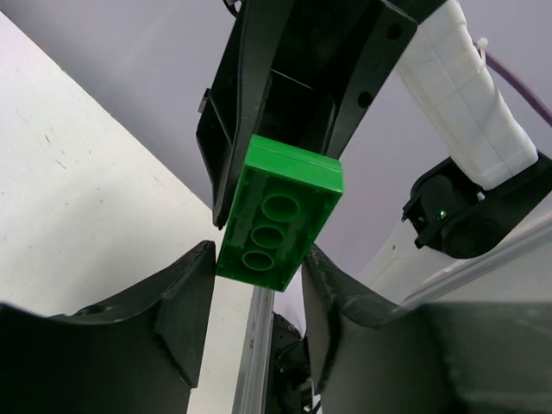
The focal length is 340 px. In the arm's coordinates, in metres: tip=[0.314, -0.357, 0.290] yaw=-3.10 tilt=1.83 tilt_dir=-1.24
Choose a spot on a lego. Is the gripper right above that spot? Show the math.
Lego: at (280, 211)
Spot straight below the gripper: below the picture
Gap right in the picture ≈ -0.015 m
Gap up in the picture ≈ -0.021 m (measured in the arm's xy plane; from this camera angle, the point appears above the landing spot)
Picture right, in the arm's axes = (cos(yaw), sin(yaw)) = (cos(-3.10), sin(-3.10)) = (-0.999, -0.042)
Picture up, in the arm's axes = (-sin(yaw), cos(yaw)) = (0.042, -0.999)
Move = gap right × picture right + gap up × picture up = -0.015 × (-0.999, -0.042) + (-0.021) × (0.042, -0.999) = (0.014, 0.022) m
Target = tip + move = (0.314, -0.357) + (0.014, 0.022) = (0.328, -0.335) m
Distance to move = √(0.014² + 0.022²) = 0.026 m
Lined up (within 0.02 m)? 0.026 ≥ 0.02, so no
